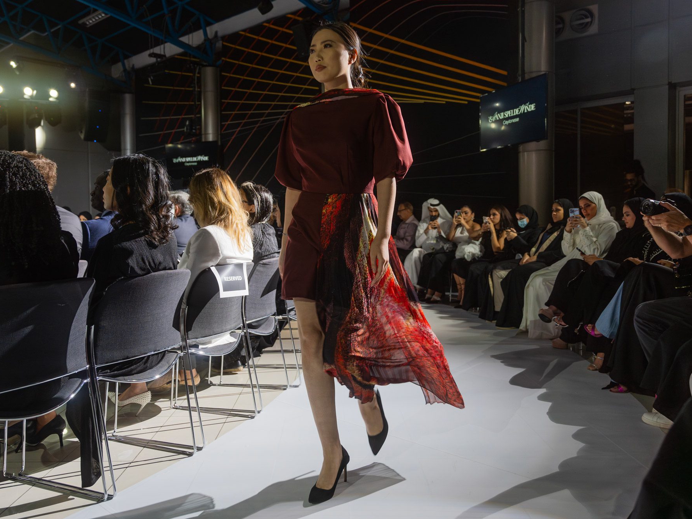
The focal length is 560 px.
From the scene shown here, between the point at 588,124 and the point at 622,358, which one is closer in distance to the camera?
the point at 622,358

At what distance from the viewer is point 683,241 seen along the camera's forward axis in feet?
7.69

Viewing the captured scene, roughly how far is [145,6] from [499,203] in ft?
21.6

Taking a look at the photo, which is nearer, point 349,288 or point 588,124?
point 349,288

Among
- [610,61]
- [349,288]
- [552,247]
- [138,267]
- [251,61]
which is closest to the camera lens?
[349,288]

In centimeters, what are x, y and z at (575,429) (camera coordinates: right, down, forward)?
(94, 70, 230)

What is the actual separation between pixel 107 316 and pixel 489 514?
134cm

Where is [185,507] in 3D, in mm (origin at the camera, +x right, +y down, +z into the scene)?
(-479, 743, 1663)

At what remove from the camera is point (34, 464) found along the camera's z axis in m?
2.04

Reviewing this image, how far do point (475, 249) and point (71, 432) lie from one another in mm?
4357

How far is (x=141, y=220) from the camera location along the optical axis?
7.47 ft

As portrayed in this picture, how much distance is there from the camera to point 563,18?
6.50m

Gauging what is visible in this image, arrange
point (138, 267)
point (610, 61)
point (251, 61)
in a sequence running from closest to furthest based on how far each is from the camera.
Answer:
point (138, 267) < point (610, 61) < point (251, 61)

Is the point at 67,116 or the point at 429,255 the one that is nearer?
the point at 429,255

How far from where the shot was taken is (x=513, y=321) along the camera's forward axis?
4598mm

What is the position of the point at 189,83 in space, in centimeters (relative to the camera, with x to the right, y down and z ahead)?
(-313, -351, 1110)

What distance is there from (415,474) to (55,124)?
11118mm

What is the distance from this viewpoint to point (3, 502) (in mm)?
1749

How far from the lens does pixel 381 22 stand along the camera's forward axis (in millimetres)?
8091

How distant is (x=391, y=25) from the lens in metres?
8.00

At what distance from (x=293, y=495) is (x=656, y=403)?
4.13ft

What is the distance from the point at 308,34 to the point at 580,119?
139 inches

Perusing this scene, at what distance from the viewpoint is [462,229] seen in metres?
6.29
